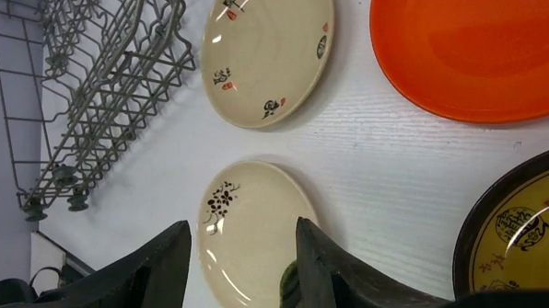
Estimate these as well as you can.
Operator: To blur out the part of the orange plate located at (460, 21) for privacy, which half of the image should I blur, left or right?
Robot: Right
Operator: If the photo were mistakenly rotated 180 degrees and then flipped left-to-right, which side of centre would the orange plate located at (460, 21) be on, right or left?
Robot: Right
